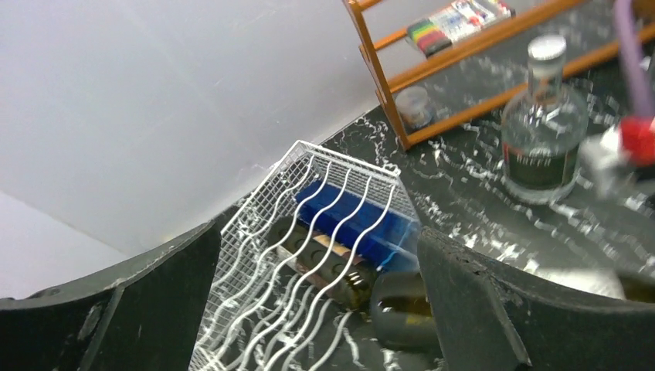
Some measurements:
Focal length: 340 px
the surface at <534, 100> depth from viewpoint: 0.385m
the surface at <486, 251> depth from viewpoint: 0.475m
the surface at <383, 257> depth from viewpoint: 0.492m
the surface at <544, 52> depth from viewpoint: 0.336m
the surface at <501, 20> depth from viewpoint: 0.499m
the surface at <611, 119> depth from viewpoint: 0.508m
